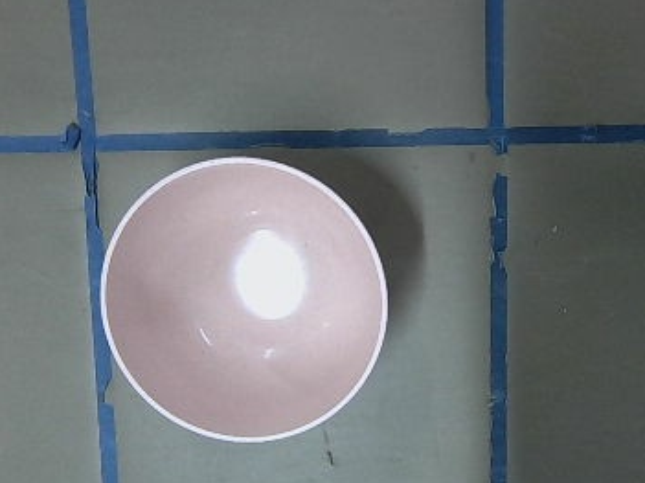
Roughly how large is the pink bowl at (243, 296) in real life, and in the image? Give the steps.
True size: about 14.8 cm
Edge pixels: (101, 300), (386, 300)
Size in pixels = 386 - 101 = 285 px
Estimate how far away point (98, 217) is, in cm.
50.3
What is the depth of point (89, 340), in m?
0.52
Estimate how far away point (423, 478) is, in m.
0.52
